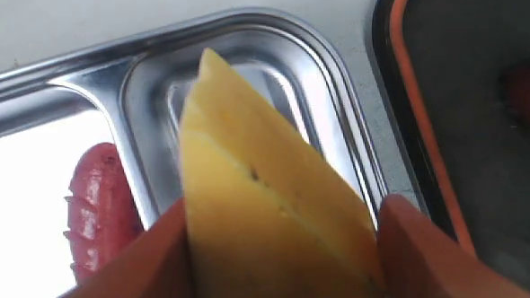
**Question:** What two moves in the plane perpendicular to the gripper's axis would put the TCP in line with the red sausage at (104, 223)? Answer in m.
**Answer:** Move 0.079 meters left and 0.039 meters down.

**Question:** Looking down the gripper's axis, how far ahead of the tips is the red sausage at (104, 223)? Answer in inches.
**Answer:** 2.4 inches.

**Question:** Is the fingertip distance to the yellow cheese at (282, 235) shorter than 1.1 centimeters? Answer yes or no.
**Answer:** No.

